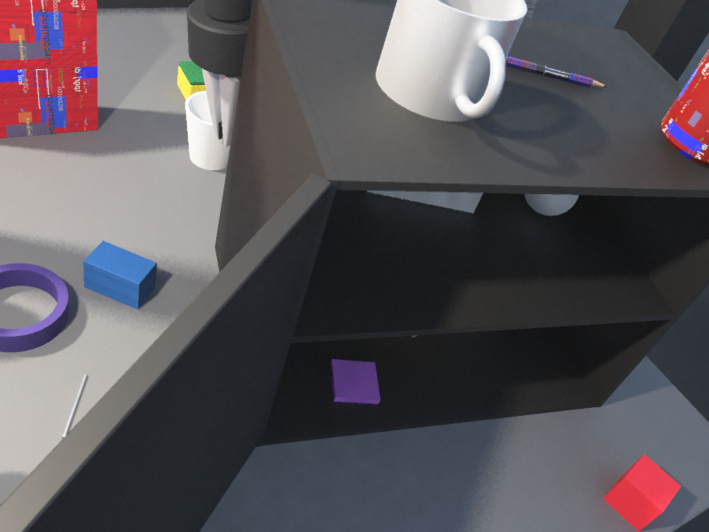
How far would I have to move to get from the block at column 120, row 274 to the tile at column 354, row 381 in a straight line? 26.2 cm.
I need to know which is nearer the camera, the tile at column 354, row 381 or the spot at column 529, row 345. The tile at column 354, row 381.
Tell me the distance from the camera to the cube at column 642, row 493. 66.3 cm.
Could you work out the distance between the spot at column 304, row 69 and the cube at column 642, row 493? 50.5 cm.
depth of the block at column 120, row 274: 69.6 cm.
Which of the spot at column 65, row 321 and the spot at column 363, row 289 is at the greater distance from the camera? The spot at column 65, row 321.
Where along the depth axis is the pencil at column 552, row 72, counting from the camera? 60.7 cm.
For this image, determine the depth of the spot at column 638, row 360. 72.5 cm.
